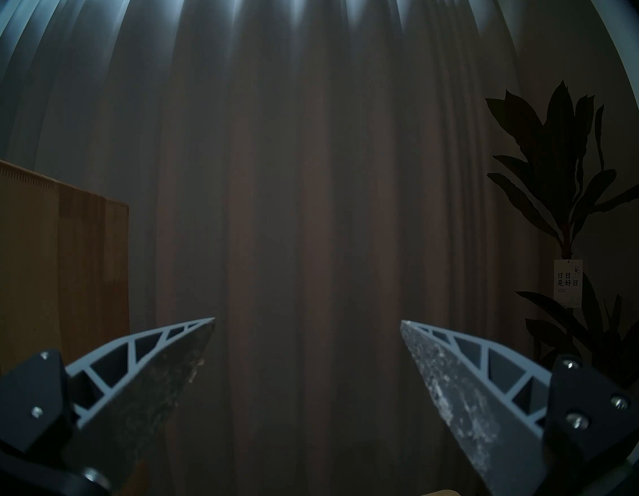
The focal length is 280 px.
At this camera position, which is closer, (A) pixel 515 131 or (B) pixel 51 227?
(B) pixel 51 227

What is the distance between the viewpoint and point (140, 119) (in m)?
0.822

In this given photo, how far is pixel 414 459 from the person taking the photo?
84.6cm

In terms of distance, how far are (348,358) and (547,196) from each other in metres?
0.746

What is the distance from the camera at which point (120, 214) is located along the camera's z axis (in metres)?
0.300

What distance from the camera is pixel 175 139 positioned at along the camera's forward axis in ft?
2.709

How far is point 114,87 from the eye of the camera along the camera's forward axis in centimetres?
80.7

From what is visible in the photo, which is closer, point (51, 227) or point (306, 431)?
point (51, 227)

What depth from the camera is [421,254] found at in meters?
0.887

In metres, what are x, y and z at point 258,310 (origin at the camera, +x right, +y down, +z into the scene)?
(-0.183, 0.188, 0.815)

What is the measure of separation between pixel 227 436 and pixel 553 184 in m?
1.202

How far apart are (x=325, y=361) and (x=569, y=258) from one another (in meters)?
0.780

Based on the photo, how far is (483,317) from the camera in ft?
2.988

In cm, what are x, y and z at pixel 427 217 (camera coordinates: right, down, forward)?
(35.2, -9.9, 89.0)

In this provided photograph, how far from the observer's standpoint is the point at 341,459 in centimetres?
81.6

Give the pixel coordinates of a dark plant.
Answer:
(569, 201)

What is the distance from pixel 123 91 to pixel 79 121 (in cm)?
18.7

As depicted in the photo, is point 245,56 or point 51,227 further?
point 245,56
